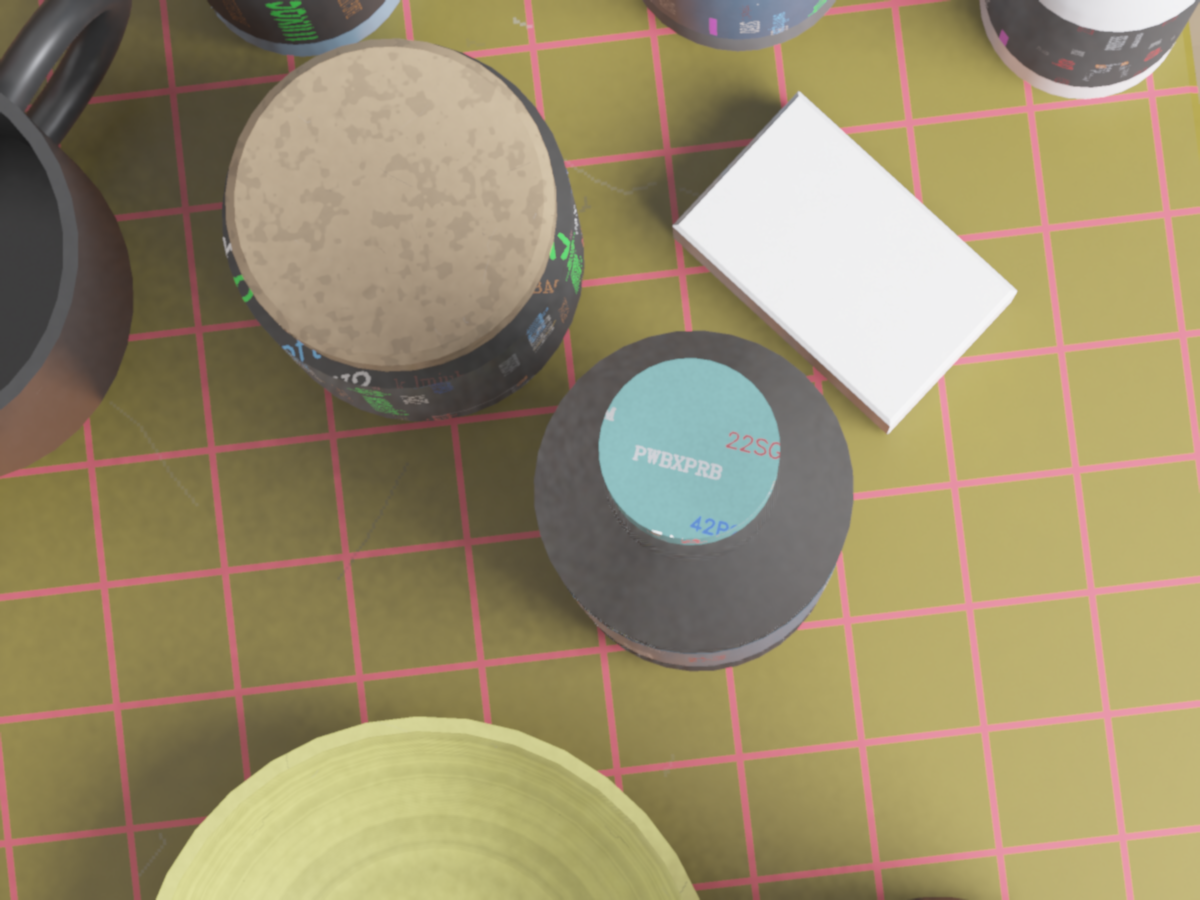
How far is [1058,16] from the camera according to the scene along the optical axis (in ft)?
2.807

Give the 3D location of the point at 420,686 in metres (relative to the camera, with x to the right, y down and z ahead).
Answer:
(-0.039, 0.052, 0.930)

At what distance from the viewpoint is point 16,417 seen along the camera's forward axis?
0.875 metres

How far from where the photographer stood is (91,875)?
92.9 centimetres

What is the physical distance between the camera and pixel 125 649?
93.3 centimetres

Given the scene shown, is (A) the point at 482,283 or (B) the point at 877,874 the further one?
(B) the point at 877,874

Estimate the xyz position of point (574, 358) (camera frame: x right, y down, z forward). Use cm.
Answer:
(-0.6, -2.0, 93.5)

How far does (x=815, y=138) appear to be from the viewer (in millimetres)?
915

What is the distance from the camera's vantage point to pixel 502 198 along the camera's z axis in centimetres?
83.7

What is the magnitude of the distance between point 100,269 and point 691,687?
0.159 metres

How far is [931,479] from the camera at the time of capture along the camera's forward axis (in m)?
0.930

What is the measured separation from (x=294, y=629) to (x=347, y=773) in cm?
4.1

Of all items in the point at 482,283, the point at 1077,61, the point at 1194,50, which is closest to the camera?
the point at 482,283

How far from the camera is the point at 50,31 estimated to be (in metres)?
0.873

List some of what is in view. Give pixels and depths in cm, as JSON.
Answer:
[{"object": "jar", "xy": [405, 229], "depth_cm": 83.7}]

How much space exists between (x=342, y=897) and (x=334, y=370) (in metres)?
0.133

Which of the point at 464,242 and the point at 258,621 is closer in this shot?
the point at 464,242

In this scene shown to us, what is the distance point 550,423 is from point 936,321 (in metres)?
0.144
